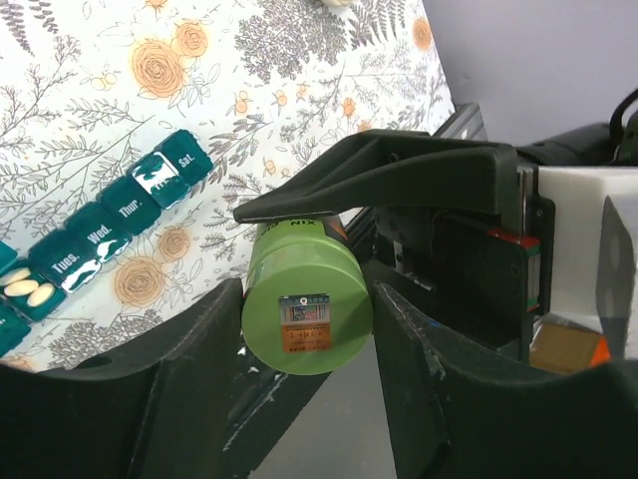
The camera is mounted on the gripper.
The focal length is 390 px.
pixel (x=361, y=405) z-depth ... 515 mm
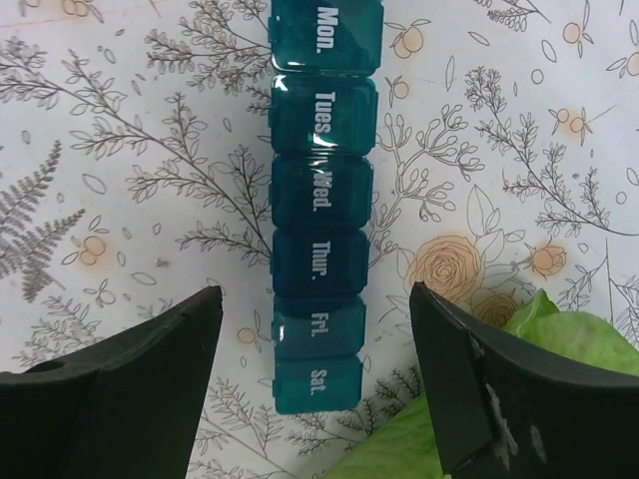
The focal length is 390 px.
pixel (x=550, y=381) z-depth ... 61 mm
